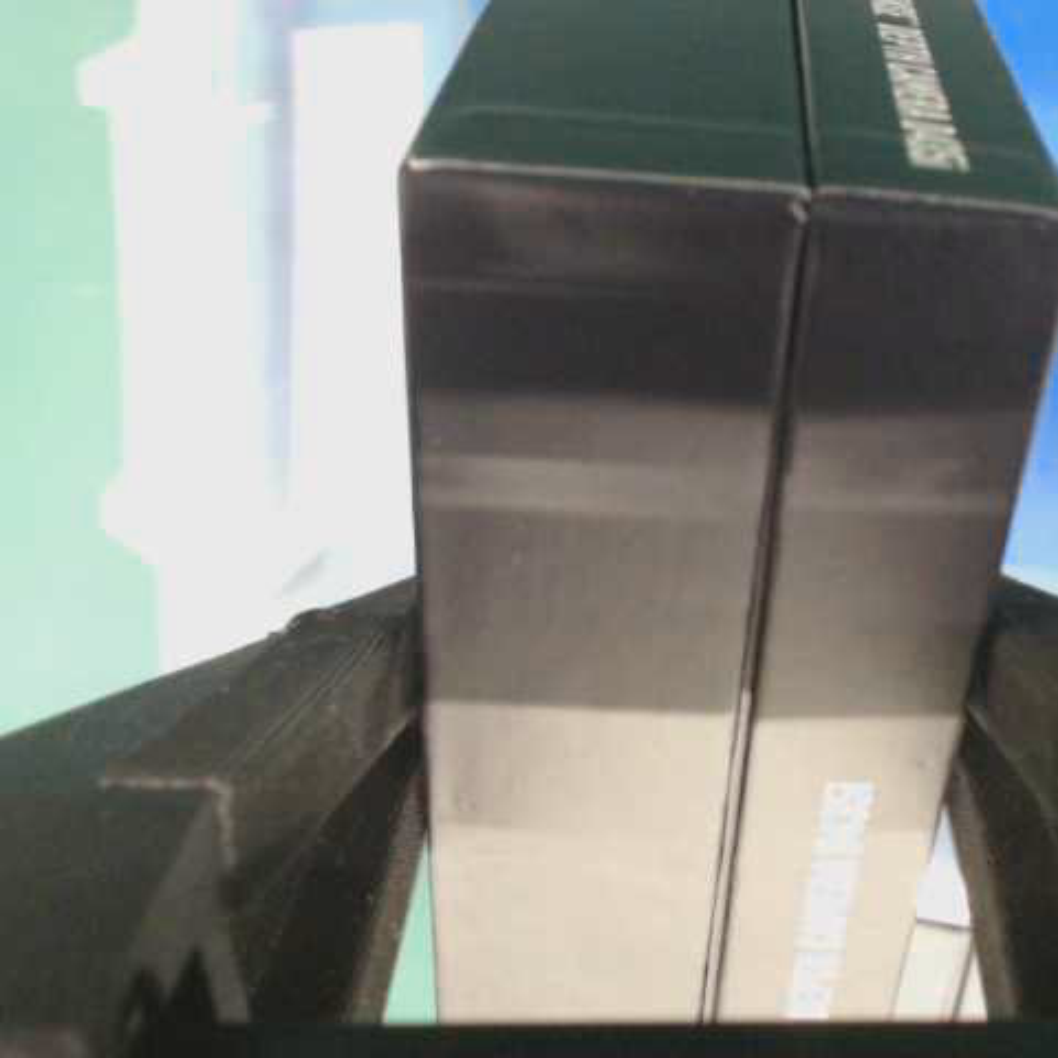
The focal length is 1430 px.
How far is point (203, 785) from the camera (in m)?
0.093
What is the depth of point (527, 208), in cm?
9.9
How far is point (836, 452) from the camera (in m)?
0.113
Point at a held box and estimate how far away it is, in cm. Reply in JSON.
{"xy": [730, 552], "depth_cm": 11.9}
